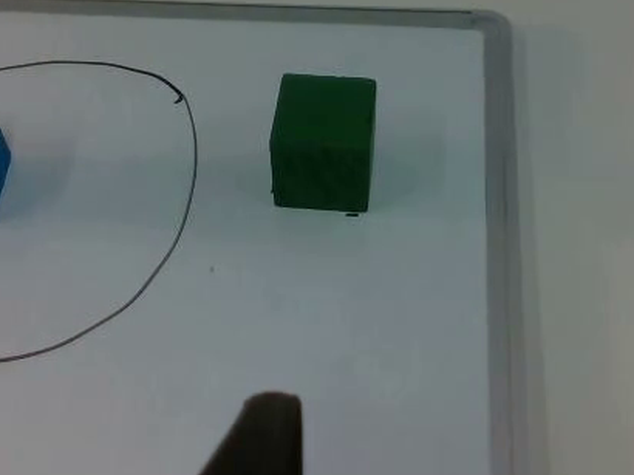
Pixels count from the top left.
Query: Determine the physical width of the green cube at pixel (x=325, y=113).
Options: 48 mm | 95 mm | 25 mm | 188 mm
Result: 48 mm
